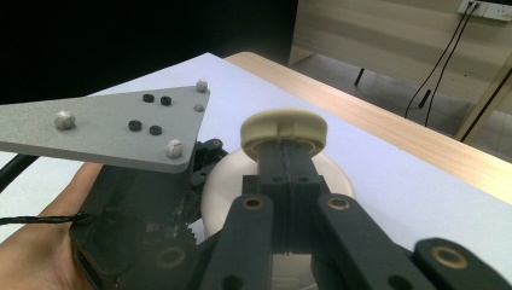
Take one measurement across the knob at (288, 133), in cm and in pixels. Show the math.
True span ≈ 3.6 cm
Edges: (240, 137), (326, 130)
Span in the image = √((326 - 240)² + (137 - 130)²) = 86 px
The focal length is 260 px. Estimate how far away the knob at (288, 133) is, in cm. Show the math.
Distance = focal length × true span / span in the image = 260 × 3.6 / 86 = 10.9 cm
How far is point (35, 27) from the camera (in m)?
0.60
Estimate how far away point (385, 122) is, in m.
0.40
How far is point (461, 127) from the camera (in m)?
1.30
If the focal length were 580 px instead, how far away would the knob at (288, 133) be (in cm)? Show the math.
Distance = focal length × true span / span in the image = 580 × 3.6 / 86 = 24.3 cm
